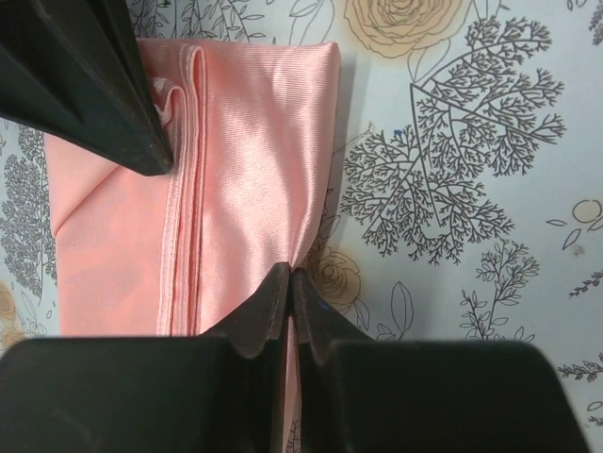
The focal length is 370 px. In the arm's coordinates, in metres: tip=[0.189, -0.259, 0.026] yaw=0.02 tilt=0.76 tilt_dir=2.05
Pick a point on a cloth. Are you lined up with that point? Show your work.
Cloth: pixel (162, 254)
Where the gripper would land if it went straight down: (296, 270)
Gap right in the image ≈ -0.069 m
Gap up in the image ≈ 0.000 m
Image right, in the arm's axes = (cos(yaw), sin(yaw)) = (cos(0.02), sin(0.02)) = (1.000, 0.020)
Image up, in the arm's axes = (-sin(yaw), cos(yaw)) = (-0.020, 1.000)
Move = gap right × image right + gap up × image up = -0.069 × (1.000, 0.020) + 0.000 × (-0.020, 1.000) = (-0.069, -0.001) m
Target = tip + move = (0.189, -0.259) + (-0.069, -0.001) = (0.120, -0.260) m
Distance to move = √((-0.069)² + (-0.001)²) = 0.069 m
Lined up (within 0.02 m)? 0.069 ≥ 0.02, so no
